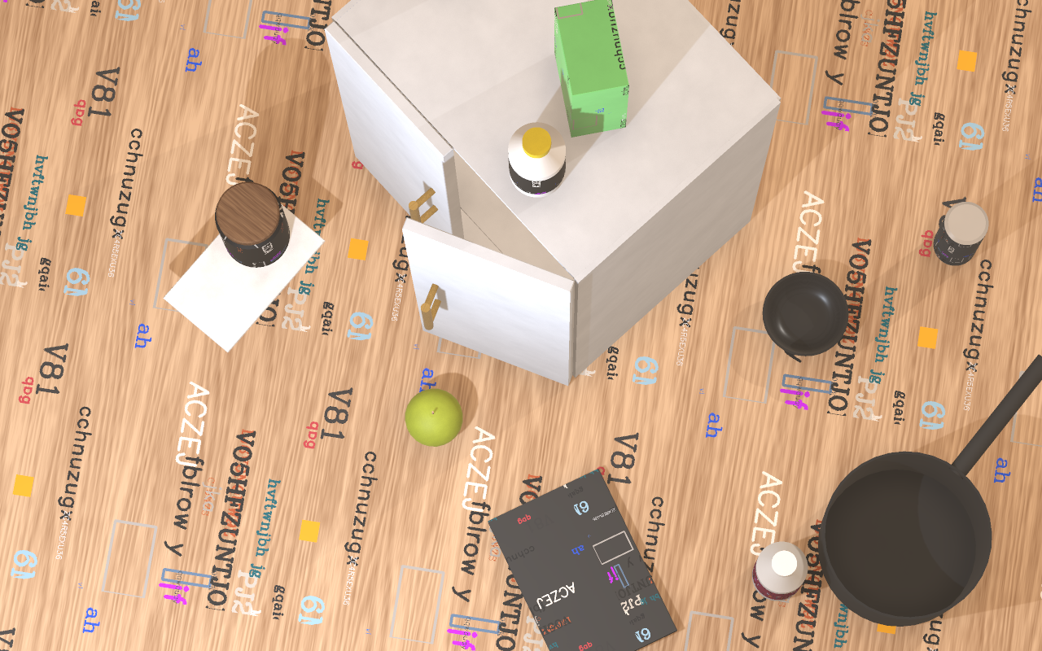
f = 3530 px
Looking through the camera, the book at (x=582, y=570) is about 426 cm away.
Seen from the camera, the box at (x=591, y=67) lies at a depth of 359 cm.
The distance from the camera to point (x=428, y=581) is 428 cm.
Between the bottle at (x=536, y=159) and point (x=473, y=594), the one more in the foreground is the bottle at (x=536, y=159).
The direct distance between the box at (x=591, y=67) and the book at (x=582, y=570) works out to 88 cm.
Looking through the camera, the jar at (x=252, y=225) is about 415 cm away.
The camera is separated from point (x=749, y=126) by 376 cm.
